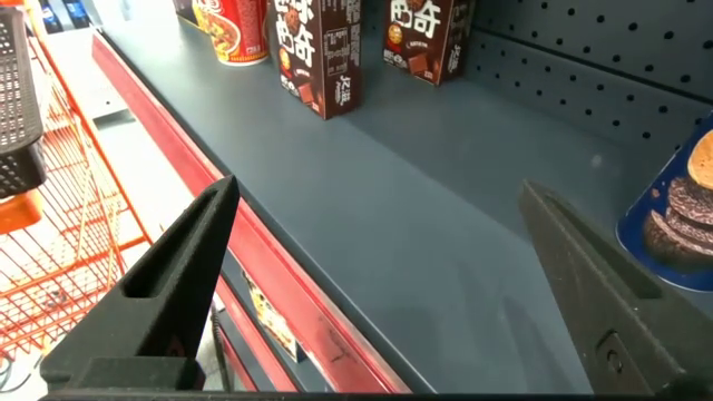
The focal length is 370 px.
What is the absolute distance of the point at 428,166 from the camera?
0.312 m

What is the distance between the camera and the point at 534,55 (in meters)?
0.360

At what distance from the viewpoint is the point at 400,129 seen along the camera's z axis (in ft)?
1.145

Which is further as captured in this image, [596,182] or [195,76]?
[195,76]

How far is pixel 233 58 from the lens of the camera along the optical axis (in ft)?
1.446

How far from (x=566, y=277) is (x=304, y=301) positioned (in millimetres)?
172

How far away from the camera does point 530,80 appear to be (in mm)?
372

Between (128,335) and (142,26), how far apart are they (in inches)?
24.77

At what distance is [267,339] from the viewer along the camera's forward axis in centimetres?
63.2

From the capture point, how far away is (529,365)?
0.632ft

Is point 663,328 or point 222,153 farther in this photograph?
point 222,153

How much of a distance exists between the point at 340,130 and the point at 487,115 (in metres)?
0.151

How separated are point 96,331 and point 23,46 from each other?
2.536 ft

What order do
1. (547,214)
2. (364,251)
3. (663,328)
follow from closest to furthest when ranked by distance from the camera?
1. (663,328)
2. (547,214)
3. (364,251)

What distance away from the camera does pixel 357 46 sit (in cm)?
33.0

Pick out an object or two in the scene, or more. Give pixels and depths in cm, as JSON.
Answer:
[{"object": "blue cookie pack", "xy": [681, 206], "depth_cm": 21.6}, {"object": "grey shelf", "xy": [423, 233], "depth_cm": 25.8}]

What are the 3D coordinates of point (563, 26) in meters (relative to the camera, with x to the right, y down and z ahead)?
(0.189, -0.162, 0.333)

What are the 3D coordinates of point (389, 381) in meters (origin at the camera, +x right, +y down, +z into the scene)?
(0.017, 0.094, 0.190)
